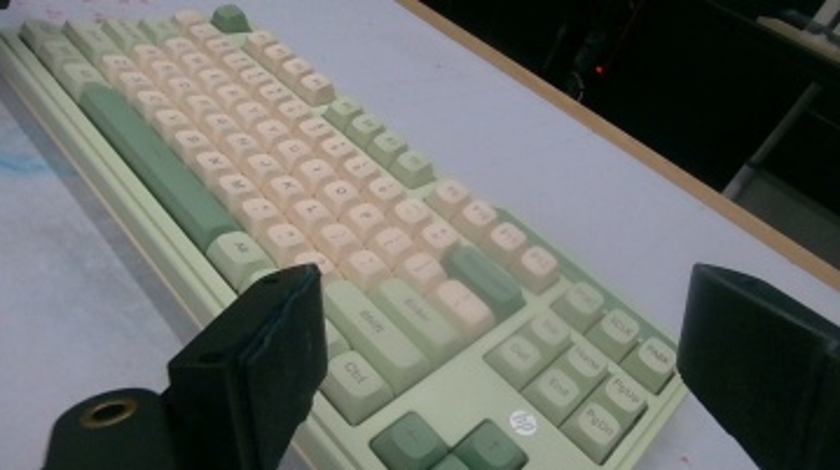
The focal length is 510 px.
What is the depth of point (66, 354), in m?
0.17
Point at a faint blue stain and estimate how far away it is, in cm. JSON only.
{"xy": [17, 157], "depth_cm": 23.2}
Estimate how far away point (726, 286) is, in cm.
8.7
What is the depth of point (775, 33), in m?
1.03
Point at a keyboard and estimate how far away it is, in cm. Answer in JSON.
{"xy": [501, 391], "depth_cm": 18.9}
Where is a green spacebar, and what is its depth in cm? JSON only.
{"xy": [195, 209], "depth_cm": 20.4}
